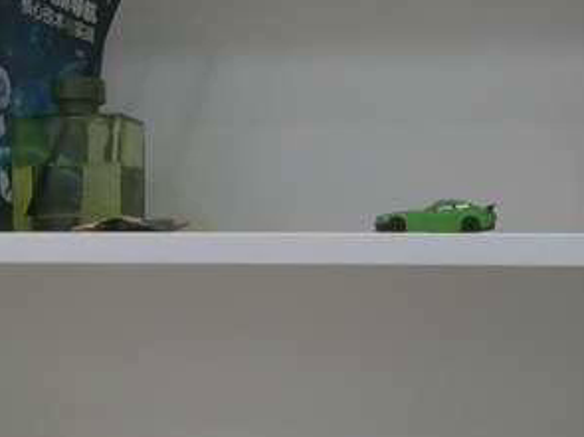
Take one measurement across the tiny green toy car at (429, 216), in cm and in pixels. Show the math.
Physical span ≈ 7.9 cm
Endpoints: (379, 216), (495, 216)
Span in pixels = 495 - 379 = 116 px
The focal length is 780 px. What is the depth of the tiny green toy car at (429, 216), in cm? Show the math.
Distance = focal length × physical span / span in pixels = 780 × 7.9 / 116 = 53.1 cm
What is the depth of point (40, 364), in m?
0.724
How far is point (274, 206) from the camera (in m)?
0.685
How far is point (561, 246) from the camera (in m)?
0.429
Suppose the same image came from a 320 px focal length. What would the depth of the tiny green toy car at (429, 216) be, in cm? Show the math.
Distance = focal length × physical span / span in pixels = 320 × 7.9 / 116 = 21.8 cm
